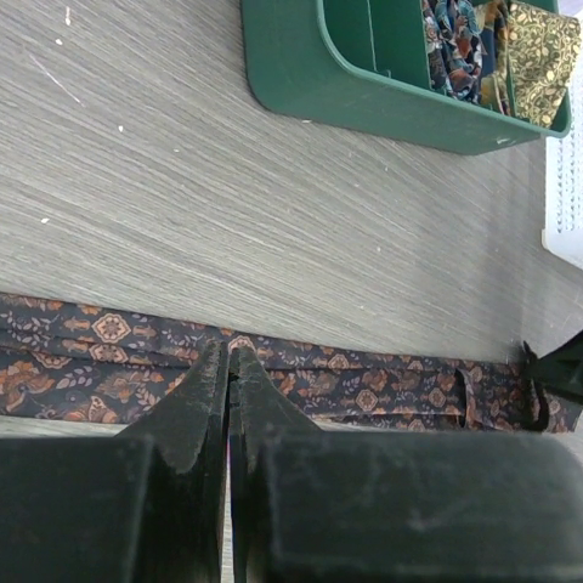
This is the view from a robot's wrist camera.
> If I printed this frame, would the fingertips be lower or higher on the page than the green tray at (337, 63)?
Lower.
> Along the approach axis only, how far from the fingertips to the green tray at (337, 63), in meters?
0.204 meters.
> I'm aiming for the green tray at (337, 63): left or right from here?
Right.
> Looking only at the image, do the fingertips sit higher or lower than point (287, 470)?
Higher.
